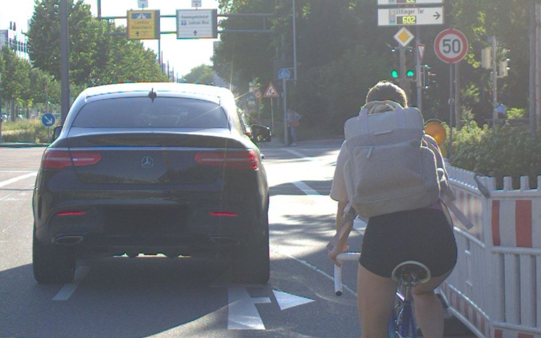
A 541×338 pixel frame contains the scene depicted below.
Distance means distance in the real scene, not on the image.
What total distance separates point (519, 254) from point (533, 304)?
0.30m

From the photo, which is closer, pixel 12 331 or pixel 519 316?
pixel 519 316

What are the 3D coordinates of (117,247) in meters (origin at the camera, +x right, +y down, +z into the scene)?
(-1.21, 0.61, 14.21)

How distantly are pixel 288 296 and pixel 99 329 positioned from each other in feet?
8.77

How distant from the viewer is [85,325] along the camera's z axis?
12781 millimetres

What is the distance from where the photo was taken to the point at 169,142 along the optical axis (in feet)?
46.6

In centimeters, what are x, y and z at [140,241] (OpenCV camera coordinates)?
(-103, 57, 1424)

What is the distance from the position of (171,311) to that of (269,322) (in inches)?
41.2

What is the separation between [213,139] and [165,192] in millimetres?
624

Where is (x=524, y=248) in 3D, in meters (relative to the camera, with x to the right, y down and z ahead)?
(1.36, 0.42, 9.67)

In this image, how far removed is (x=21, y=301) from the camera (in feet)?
46.9

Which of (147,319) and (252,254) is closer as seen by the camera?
(147,319)

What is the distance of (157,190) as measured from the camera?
14275 mm

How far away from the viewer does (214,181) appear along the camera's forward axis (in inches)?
558

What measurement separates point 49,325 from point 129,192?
1.88 meters

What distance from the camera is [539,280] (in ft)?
31.5

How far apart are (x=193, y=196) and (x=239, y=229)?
1.48 feet

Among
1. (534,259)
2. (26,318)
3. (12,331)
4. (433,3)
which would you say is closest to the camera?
(534,259)

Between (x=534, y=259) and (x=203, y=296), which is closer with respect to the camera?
(x=534, y=259)

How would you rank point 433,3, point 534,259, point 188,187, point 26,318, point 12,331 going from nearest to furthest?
point 534,259, point 12,331, point 26,318, point 188,187, point 433,3

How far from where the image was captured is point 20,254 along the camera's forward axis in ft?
61.9

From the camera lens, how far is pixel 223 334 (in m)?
12.2

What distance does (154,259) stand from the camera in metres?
14.8
